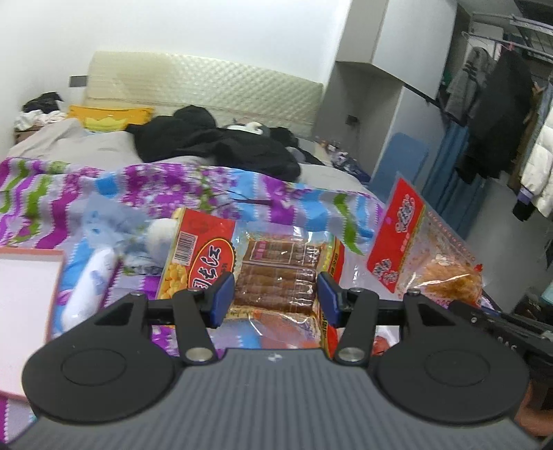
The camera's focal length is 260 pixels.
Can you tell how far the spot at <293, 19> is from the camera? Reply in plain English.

Estimated at 1.60 m.

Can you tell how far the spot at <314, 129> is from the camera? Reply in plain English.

Estimated at 2.07 m.

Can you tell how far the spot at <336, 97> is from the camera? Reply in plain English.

Estimated at 1.98 m.

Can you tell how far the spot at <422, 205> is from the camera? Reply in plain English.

Estimated at 0.24 m.

